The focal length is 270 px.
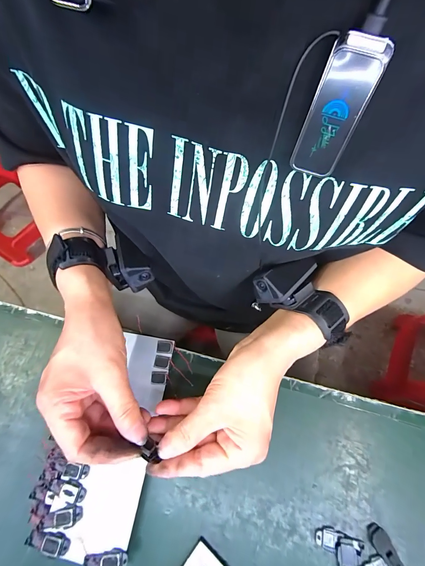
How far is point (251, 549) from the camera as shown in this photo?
0.25 m

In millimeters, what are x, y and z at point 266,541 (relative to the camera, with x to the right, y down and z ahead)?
(49, 235, 248)

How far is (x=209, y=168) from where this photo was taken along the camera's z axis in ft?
0.63

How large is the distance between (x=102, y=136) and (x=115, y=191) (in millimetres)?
39

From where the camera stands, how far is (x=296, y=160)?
165mm

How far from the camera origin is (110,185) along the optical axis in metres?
0.21

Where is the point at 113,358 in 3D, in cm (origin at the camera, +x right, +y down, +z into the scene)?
(-7.9, 6.1, 21.9)

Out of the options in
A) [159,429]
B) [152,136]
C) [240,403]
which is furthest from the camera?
[159,429]

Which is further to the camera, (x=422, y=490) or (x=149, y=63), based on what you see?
(x=422, y=490)

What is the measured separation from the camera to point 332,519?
0.822 feet

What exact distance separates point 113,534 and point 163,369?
147 mm

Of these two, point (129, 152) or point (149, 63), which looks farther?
point (129, 152)

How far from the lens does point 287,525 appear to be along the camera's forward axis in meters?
0.25

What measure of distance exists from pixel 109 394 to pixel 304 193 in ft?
0.69

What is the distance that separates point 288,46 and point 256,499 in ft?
1.14

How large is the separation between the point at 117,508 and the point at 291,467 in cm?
16.8

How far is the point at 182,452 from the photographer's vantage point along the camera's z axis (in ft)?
0.71

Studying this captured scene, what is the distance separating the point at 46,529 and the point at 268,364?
9.92 inches

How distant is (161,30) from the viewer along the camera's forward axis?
0.14 metres

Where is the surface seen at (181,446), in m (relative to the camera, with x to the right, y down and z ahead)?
(-0.024, 0.129, 0.216)

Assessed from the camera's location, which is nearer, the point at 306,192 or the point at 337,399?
the point at 306,192

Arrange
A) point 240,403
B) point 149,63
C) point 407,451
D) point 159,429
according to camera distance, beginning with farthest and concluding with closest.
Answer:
point 407,451 > point 159,429 > point 240,403 > point 149,63

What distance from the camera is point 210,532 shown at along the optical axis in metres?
0.25
